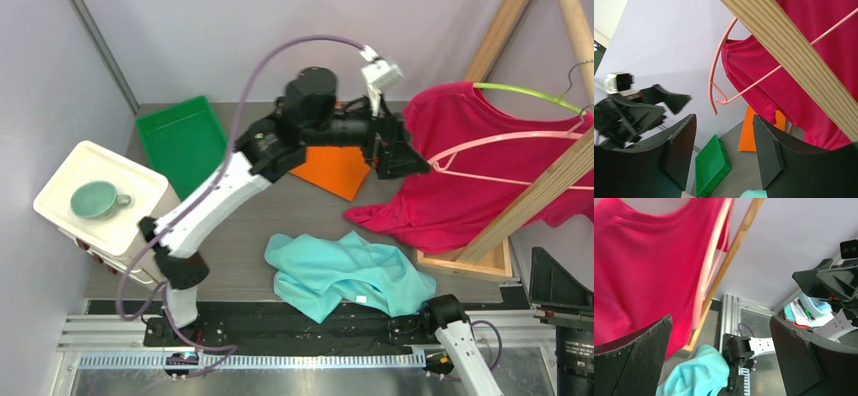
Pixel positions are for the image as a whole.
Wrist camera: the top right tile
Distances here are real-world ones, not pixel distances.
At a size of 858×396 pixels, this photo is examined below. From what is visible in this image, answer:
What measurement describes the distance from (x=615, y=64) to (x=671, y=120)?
20.21 inches

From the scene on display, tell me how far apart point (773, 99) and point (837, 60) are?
235 millimetres

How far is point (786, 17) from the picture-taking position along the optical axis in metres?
0.210

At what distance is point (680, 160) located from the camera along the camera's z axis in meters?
0.100

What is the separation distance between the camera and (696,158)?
1185 mm

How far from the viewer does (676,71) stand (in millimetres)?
978

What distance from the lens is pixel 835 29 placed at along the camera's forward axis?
0.299 m

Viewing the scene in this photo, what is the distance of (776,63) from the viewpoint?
41.7 centimetres

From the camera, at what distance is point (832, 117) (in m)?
0.289

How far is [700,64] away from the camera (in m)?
0.940

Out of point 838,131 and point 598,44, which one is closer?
point 838,131

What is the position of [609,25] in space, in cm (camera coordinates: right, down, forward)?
(-71.2, -44.6, 97.1)

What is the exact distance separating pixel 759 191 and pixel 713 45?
0.712 meters

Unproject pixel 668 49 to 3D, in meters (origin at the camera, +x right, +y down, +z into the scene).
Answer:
(-0.327, -0.281, 0.910)

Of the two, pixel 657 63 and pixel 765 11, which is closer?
pixel 765 11

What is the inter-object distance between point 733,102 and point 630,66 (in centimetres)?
68.0

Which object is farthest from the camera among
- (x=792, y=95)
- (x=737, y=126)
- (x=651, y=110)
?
(x=737, y=126)
